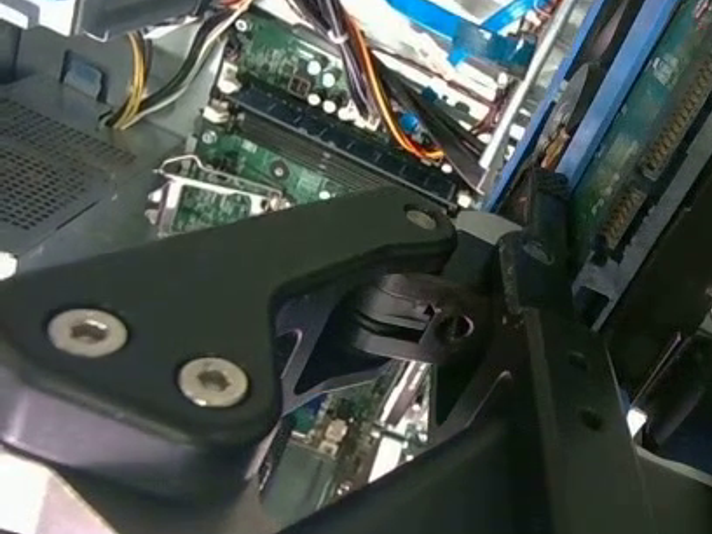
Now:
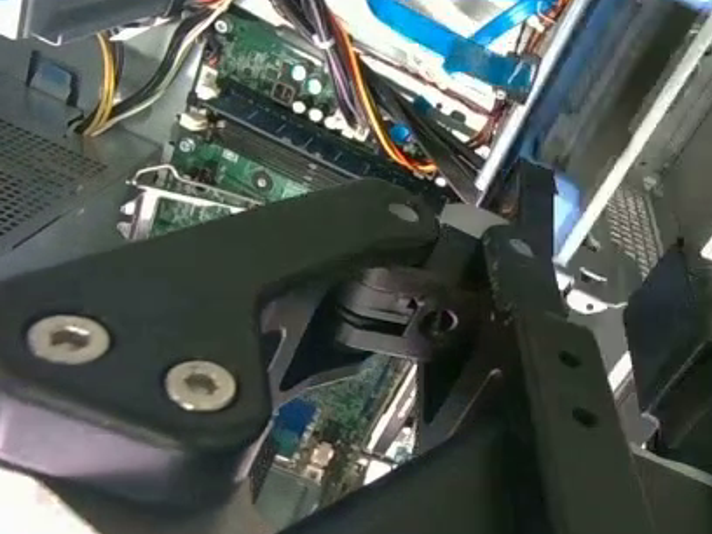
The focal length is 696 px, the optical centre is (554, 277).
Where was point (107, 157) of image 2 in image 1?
[136, 148]
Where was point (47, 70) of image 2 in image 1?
[80, 69]
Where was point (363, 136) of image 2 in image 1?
[374, 126]
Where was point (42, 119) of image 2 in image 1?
[75, 114]
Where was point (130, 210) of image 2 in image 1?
[157, 197]
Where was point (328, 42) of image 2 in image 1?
[342, 38]
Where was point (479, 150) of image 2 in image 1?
[481, 137]
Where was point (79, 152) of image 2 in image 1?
[110, 144]
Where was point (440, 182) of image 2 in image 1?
[447, 168]
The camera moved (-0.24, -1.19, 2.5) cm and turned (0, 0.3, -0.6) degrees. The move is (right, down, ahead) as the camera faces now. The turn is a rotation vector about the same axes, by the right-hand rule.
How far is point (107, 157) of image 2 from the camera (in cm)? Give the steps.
In image 1: (136, 148)
Lens distortion: too large to triangulate
Depth by eye ≈ 35.8 cm
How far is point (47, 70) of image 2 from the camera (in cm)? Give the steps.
In image 1: (80, 69)
Lens distortion: too large to triangulate
Depth by eye ≈ 36.8 cm
